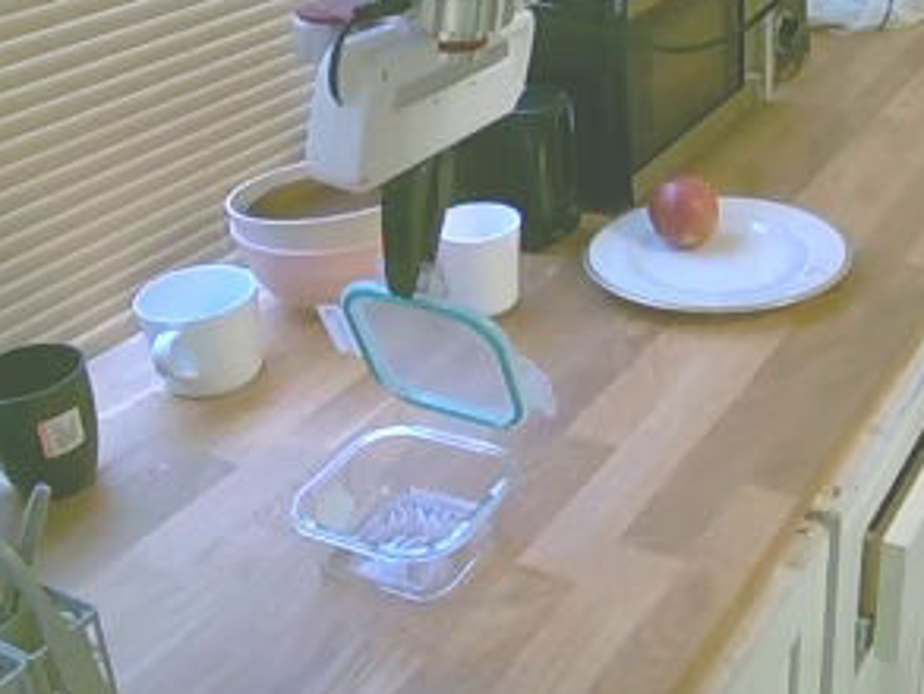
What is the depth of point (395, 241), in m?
0.758
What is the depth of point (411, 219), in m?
0.742
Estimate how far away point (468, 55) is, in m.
0.695
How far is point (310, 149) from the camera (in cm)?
65.1
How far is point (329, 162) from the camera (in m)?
0.648
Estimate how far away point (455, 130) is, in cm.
73.7
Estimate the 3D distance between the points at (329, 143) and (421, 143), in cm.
7.1
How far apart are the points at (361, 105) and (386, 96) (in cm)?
2.1
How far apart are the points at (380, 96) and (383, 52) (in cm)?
2.3
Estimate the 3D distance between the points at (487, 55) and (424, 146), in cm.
8.3
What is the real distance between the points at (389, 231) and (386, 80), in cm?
13.4
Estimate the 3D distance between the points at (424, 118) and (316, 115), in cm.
7.3
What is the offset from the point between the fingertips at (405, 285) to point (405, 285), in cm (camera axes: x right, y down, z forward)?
0.1, 0.0, -0.9
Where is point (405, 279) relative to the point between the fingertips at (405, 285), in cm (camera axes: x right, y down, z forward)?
0.1, -0.4, -1.2
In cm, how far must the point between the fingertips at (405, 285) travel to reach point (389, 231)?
4.3
